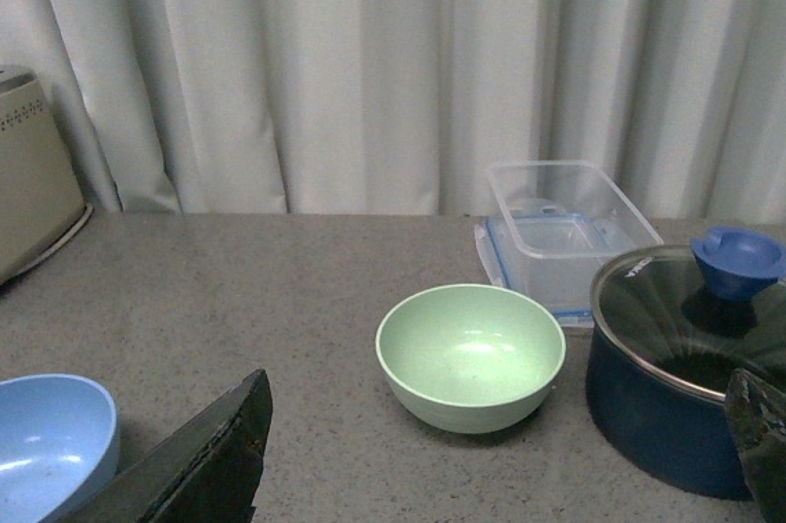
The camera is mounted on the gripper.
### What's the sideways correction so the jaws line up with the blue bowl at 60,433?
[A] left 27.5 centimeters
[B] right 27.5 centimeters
A

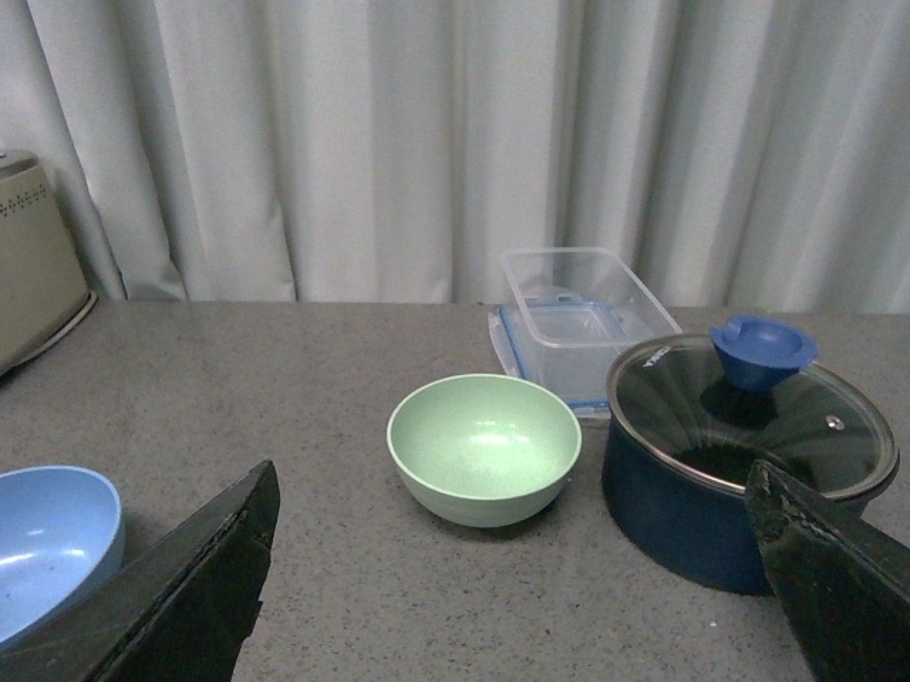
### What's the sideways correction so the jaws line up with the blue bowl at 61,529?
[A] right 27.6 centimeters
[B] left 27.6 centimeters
B

